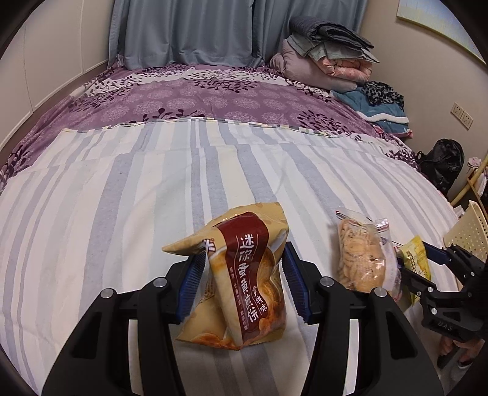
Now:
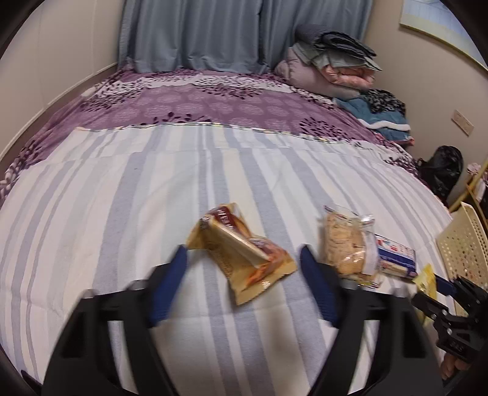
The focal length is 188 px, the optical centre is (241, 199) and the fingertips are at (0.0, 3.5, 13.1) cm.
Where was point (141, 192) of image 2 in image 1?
[127, 201]
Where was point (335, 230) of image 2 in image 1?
[350, 241]
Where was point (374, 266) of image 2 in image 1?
[394, 281]
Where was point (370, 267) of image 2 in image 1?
[389, 283]
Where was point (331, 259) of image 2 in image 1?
[347, 275]
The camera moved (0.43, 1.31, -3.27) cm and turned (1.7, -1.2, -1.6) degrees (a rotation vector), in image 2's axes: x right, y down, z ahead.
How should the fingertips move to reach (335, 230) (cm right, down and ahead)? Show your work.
In image 1: (350, 241)
Lens distortion: too large to triangulate
Depth ≈ 18.0 cm
Right of the camera ≈ 9.9 cm
Down from the camera ≈ 3.3 cm
Offset = (right, down, depth) - fingertips = (9.9, 3.3, 18.0) - (0.0, 3.5, 13.1) = (9.9, -0.2, 4.9) cm
Would the fingertips close on that exact spot? no
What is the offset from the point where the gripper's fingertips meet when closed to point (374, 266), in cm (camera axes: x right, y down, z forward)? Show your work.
In image 1: (394, 281)
Lens distortion: too large to triangulate
Depth ≈ 13.7 cm
Right of the camera ≈ 12.6 cm
Down from the camera ≈ 6.3 cm
Offset = (right, down, depth) - fingertips = (12.6, 6.3, 13.7) - (0.0, 3.5, 13.1) = (12.6, 2.8, 0.6) cm
Would the fingertips close on that exact spot? no
